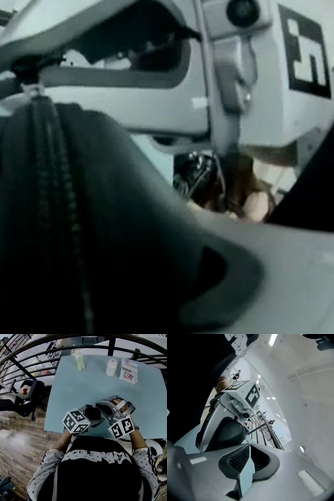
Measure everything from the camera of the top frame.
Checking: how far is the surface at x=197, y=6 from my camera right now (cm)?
11
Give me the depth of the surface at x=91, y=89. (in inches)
3
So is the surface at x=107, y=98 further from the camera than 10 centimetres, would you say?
no
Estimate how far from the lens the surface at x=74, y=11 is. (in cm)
6
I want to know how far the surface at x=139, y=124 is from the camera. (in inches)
4
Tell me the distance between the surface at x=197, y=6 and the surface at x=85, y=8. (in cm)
7
